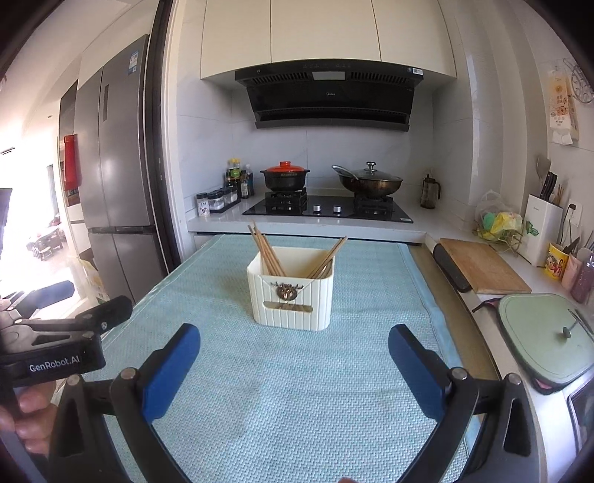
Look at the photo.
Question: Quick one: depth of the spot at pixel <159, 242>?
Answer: About 96.1 cm

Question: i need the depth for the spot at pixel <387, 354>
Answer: About 37.2 cm

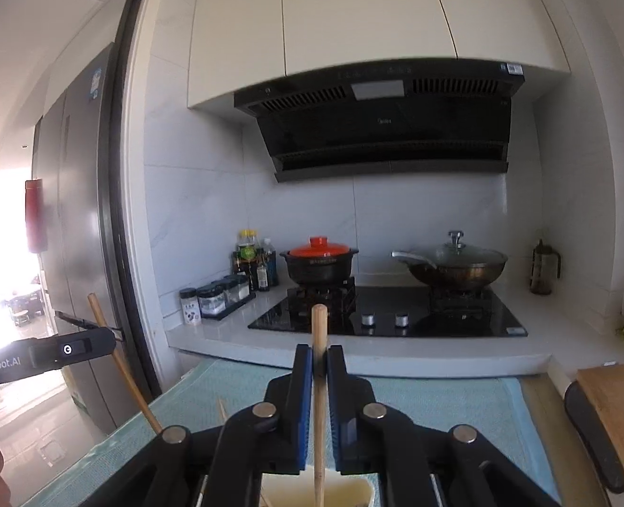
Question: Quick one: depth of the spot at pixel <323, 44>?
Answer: About 69.0 cm

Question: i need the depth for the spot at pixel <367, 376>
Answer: About 58.9 cm

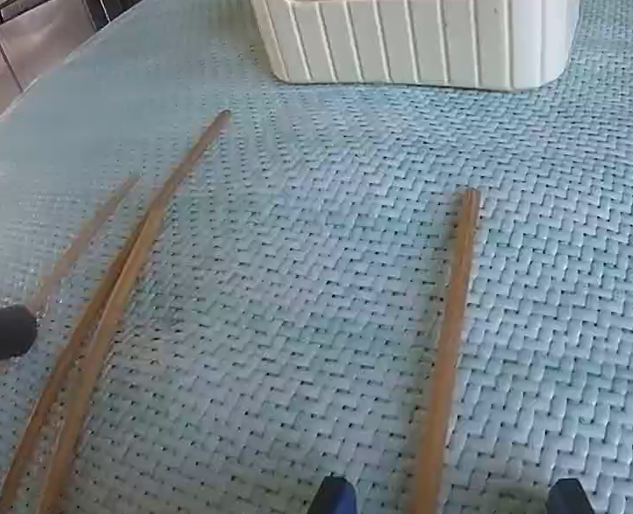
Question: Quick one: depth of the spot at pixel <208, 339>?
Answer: About 17.3 cm

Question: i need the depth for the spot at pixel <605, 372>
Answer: About 12.8 cm

